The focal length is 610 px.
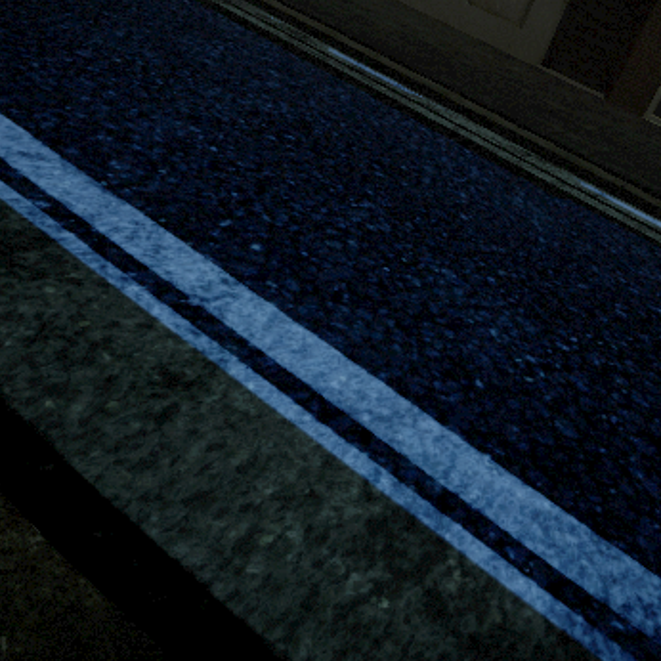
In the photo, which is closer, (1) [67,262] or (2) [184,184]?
(1) [67,262]

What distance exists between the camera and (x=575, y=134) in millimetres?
5383

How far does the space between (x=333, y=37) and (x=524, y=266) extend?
12.6 feet

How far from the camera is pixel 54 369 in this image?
1.38 m

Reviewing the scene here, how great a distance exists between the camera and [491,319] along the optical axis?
207 cm

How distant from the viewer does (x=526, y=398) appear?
5.67ft

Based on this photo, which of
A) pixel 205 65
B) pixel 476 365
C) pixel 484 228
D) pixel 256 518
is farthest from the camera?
pixel 205 65

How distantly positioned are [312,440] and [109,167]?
1.33 metres

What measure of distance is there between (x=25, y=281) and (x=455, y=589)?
120cm

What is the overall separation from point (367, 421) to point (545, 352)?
84 centimetres

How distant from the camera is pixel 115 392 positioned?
1353 millimetres

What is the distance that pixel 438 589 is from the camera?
1119 mm

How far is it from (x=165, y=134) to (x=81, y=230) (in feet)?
2.95

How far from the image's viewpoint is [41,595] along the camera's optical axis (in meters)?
0.94

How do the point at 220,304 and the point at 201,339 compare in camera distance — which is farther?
the point at 220,304

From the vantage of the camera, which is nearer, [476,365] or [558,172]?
[476,365]

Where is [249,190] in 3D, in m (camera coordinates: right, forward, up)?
(-0.28, 2.37, 0.52)

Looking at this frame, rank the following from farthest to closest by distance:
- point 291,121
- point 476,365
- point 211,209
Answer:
point 291,121
point 211,209
point 476,365

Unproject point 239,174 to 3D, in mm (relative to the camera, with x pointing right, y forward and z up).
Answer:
(-331, 2461, 593)

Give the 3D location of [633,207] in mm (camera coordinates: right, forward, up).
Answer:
(2194, 4173, 887)

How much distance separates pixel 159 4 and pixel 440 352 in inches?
148

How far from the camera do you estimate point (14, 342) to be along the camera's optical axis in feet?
4.65

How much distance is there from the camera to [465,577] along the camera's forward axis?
115 centimetres
